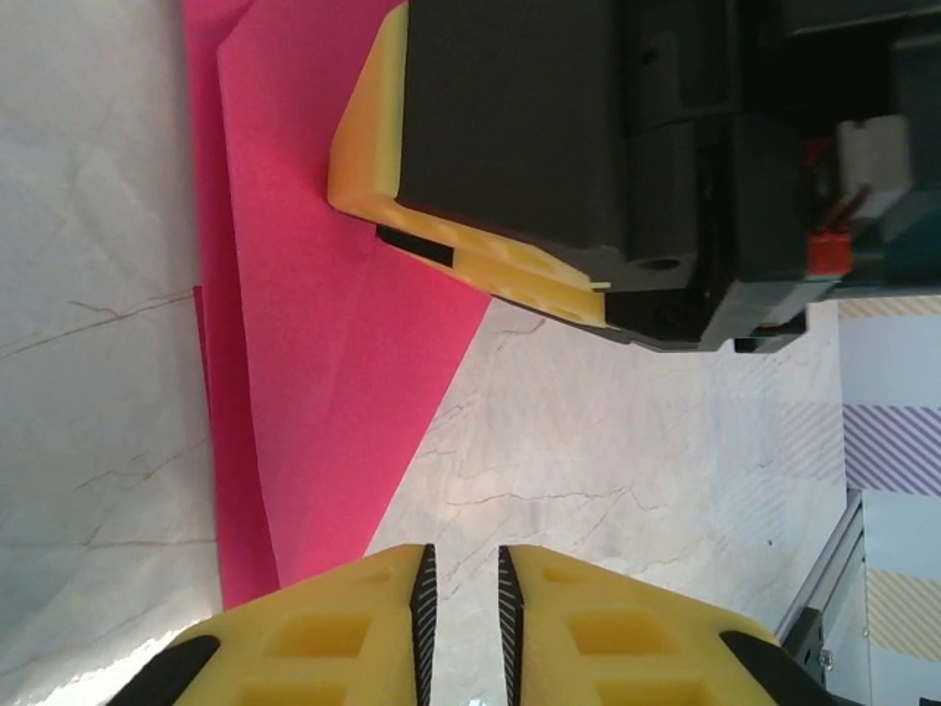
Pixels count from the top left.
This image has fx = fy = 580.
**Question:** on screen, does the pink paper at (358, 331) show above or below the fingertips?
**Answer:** above

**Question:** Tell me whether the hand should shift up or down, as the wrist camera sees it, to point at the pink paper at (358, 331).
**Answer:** up

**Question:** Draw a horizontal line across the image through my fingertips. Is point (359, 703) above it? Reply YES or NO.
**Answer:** NO

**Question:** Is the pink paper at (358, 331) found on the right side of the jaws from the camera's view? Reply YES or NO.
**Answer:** NO

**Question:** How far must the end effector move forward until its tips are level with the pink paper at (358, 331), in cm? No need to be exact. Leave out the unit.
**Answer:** 6

